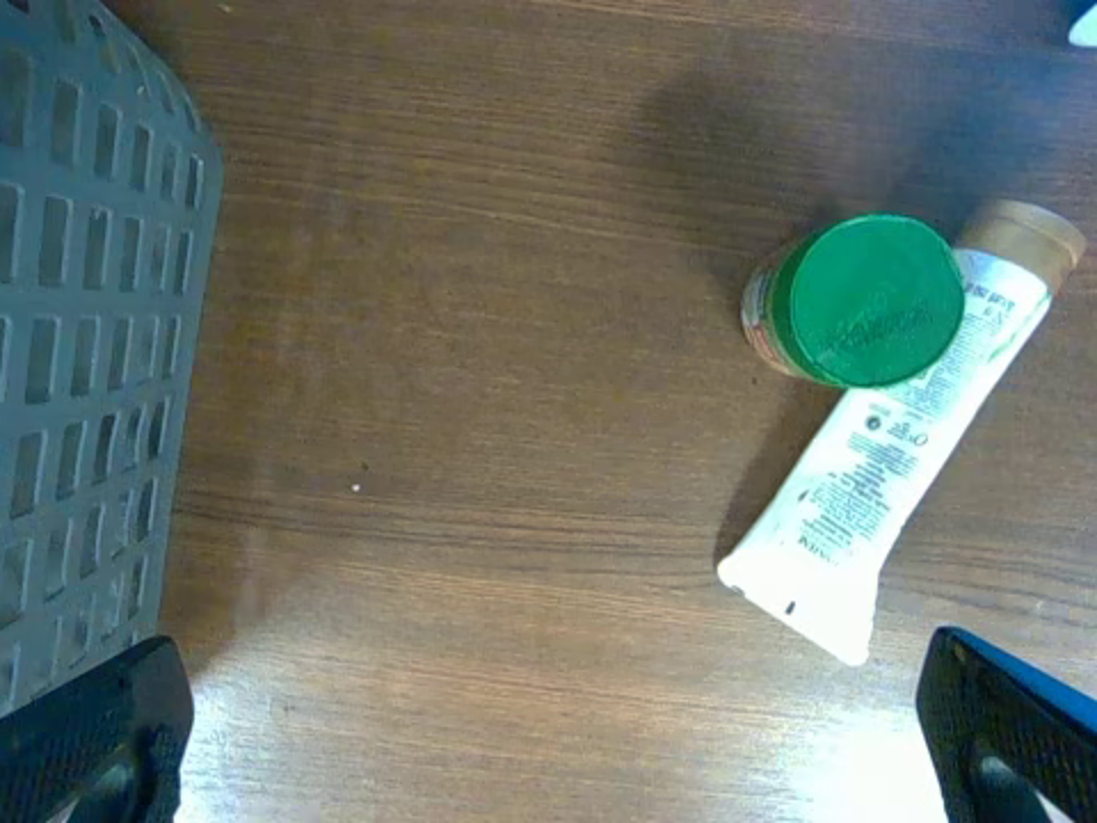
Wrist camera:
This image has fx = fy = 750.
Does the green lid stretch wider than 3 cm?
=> Yes
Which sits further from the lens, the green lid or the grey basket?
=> green lid
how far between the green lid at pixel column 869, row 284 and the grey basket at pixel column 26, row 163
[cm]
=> 27.7
